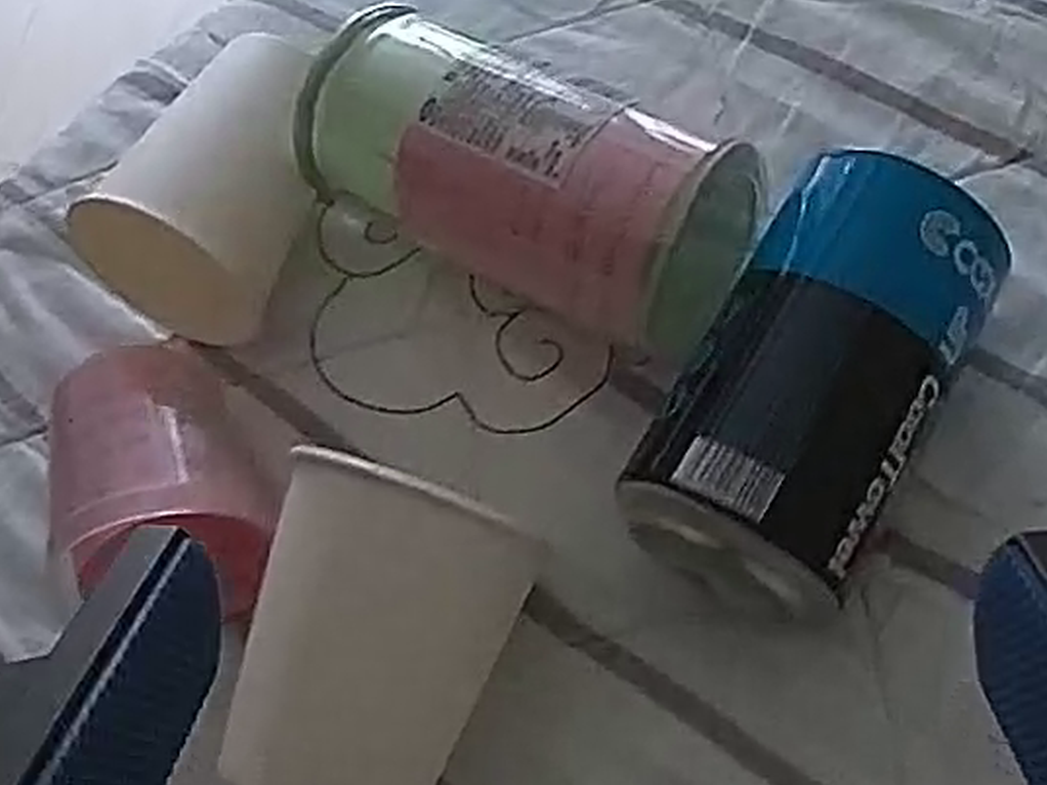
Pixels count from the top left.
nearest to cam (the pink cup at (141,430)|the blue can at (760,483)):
blue can
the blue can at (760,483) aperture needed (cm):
5.8
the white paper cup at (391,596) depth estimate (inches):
10.5
